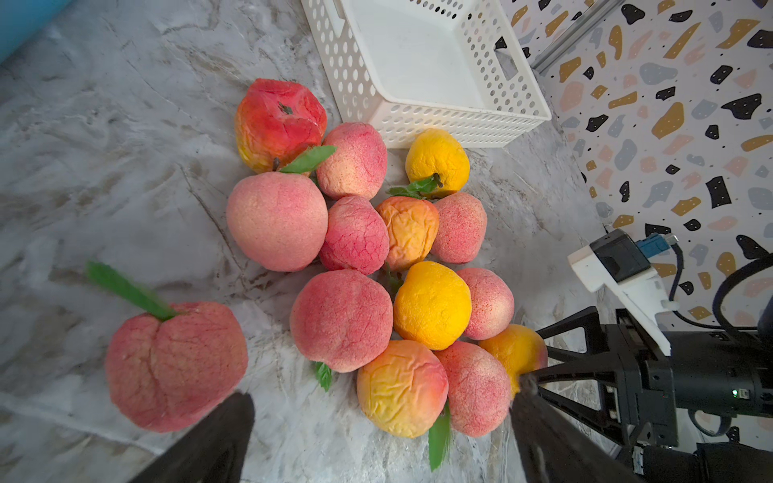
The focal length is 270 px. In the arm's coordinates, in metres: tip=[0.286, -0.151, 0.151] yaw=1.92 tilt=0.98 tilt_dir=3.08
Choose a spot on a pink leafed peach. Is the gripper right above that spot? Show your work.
Pink leafed peach: at (176, 363)
Where the gripper would land: (288, 388)
Error right in the image: about -0.069 m
Error up in the image: about 0.015 m
Image right, in the arm's axes = (cos(yaw), sin(yaw)) = (cos(1.92), sin(1.92)) = (-0.342, 0.940)
Image up, in the arm's axes = (-sin(yaw), cos(yaw)) = (-0.940, -0.342)
Move = error right * image right + error up * image up = -0.069 * (-0.342, 0.940) + 0.015 * (-0.940, -0.342) = (0.009, -0.070) m
New position = tip + move = (0.286, -0.151) + (0.009, -0.070) = (0.295, -0.221) m
Length of the move = sqrt(0.009^2 + (-0.070)^2) = 0.071 m
Lined up (within 0.02 m)? 0.071 >= 0.02, so no
